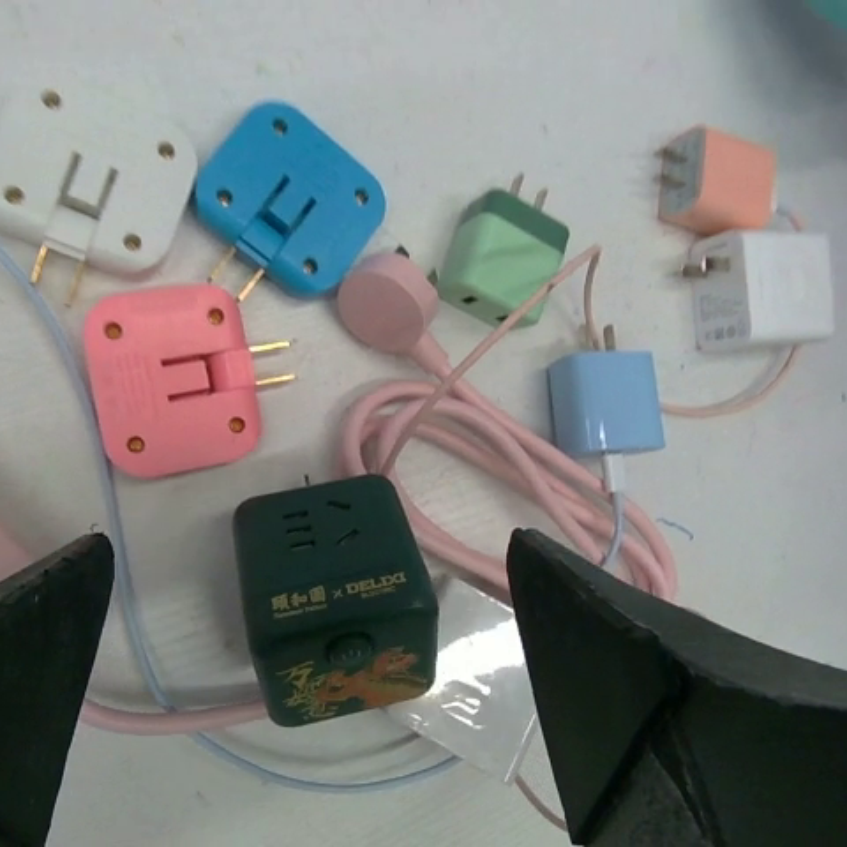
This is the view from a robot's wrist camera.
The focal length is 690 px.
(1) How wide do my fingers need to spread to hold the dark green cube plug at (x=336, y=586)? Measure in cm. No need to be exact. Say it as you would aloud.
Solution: Five centimetres.
